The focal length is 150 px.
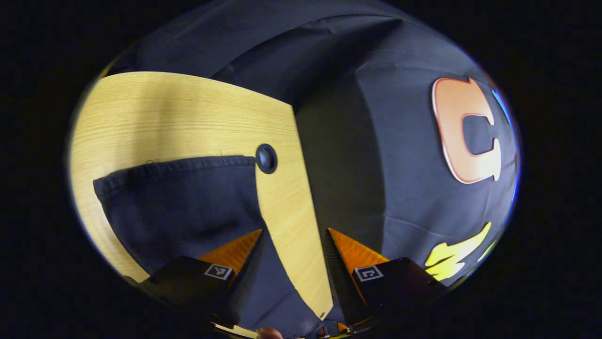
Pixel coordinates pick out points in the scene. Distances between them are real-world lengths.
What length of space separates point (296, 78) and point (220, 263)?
441 mm

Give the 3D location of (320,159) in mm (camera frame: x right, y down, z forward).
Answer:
(48, -35, 360)

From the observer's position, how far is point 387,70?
0.215 m

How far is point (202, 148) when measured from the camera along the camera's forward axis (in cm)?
14.7

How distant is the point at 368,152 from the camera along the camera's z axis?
0.945ft

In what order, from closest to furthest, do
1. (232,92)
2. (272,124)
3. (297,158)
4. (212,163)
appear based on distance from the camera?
(212,163) → (232,92) → (272,124) → (297,158)

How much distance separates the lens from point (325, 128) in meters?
0.330

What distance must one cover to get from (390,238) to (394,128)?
0.298m

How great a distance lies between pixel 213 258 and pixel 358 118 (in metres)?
0.340

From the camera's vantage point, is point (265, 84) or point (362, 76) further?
point (265, 84)

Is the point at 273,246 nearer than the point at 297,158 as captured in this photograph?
Yes

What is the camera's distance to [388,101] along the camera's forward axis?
0.240 metres

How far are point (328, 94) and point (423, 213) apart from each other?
38.9cm

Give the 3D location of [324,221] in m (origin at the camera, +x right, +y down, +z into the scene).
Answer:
(0.069, 0.154, 0.395)

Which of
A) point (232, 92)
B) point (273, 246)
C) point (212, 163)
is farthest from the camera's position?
point (273, 246)

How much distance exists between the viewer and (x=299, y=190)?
1.126ft

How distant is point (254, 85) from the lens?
0.385 m

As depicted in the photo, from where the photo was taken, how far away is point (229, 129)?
18.4 cm

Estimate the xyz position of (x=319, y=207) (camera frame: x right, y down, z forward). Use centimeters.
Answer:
(5.2, 10.8, 39.2)

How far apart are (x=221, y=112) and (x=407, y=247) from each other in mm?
524

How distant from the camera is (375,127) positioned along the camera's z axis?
268 millimetres

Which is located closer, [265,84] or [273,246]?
[273,246]

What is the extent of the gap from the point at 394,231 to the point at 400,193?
0.389ft
